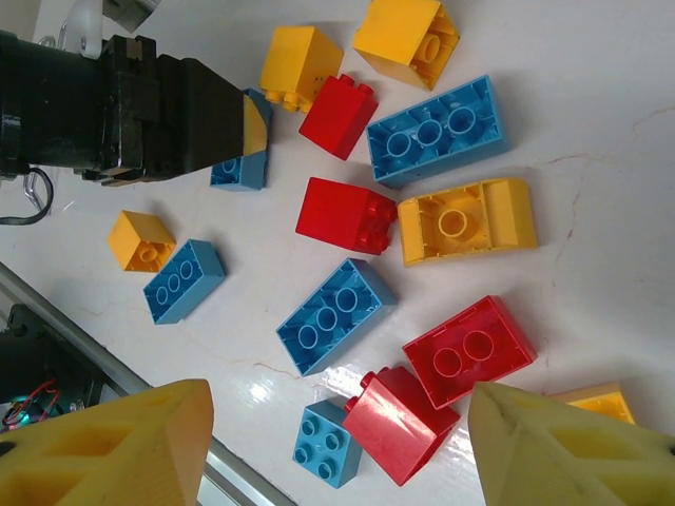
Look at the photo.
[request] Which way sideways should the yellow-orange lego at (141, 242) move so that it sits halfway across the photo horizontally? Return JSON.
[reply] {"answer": "right"}
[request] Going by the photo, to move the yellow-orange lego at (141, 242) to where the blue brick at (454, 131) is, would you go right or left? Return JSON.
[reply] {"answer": "right"}
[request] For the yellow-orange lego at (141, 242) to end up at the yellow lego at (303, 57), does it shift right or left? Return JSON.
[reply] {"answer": "right"}
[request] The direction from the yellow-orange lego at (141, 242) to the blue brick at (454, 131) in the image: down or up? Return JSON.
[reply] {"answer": "up"}
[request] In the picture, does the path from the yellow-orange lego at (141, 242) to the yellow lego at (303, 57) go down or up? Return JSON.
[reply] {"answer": "up"}
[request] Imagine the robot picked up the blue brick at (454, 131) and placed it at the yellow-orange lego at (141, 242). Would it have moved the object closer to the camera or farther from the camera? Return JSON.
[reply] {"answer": "farther"}
